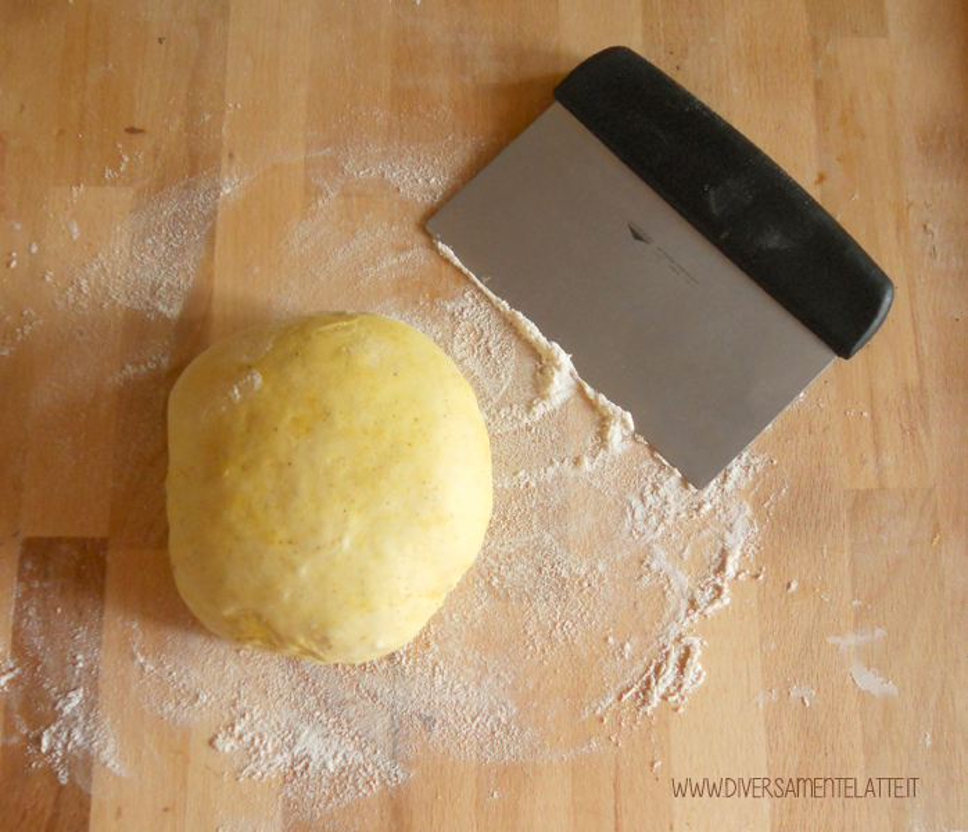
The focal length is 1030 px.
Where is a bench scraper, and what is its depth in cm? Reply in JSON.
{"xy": [664, 260], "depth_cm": 41.8}
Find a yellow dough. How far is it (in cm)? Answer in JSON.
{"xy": [323, 484], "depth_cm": 34.3}
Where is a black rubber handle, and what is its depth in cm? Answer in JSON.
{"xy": [732, 196], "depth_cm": 41.1}
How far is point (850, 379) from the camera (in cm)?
42.8
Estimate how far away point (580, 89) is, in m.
0.423
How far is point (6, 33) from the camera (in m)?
0.429
